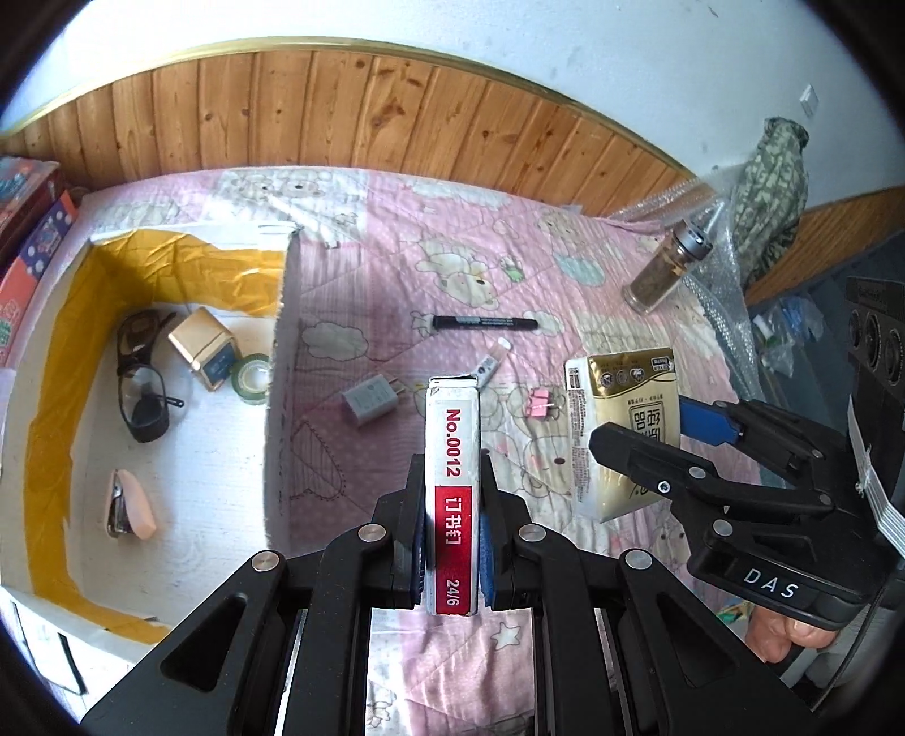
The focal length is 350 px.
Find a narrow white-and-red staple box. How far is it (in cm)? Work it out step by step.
Location: (453, 410)
Endpoints: (425, 495), (479, 495)
Size in pixels = 479 - 425 = 54 px
Real size ~ 1.4 cm
Distance = focal length * real size / size in pixels = 350 * 1.4 / 54 = 9.1 cm
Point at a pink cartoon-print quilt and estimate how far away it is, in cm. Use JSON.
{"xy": [397, 251], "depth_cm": 42.6}
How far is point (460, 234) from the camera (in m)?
0.48
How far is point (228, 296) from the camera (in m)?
0.28
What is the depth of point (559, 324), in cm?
45.0
